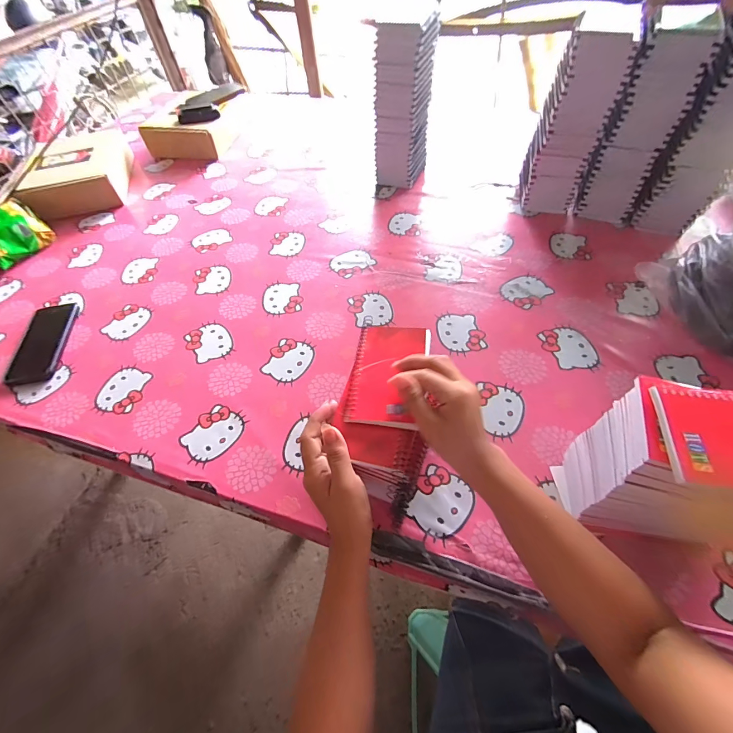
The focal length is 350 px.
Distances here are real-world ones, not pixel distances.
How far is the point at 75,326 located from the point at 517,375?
75.6cm

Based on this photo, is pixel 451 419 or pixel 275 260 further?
pixel 275 260

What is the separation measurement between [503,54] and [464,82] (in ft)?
0.538

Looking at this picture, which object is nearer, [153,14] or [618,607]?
[618,607]

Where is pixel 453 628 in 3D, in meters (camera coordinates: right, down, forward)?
(0.128, 0.385, 0.519)

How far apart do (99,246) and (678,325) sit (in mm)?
1106

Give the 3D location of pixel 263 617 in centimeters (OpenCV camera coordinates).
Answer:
(-32.1, 77.8, 109.4)

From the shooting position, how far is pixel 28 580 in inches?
46.20

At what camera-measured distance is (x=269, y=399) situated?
20.49 inches

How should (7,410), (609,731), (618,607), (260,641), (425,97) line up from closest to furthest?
(618,607)
(609,731)
(7,410)
(425,97)
(260,641)

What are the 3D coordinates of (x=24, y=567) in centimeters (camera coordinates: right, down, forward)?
(-113.4, 66.8, 117.1)

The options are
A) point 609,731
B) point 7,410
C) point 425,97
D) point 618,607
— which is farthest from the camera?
point 425,97

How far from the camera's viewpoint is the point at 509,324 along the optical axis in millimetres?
576

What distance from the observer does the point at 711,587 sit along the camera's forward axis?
361mm

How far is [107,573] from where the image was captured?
1.164 m

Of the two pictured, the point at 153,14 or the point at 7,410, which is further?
the point at 153,14

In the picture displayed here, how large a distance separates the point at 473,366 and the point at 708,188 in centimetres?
53.4

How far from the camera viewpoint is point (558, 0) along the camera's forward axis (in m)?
1.196

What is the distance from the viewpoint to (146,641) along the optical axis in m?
1.079

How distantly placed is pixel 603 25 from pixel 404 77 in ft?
3.069

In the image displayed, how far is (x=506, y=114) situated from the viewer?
1.546 metres

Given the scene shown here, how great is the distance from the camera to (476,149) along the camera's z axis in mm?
1687

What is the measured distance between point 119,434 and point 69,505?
1.148 m
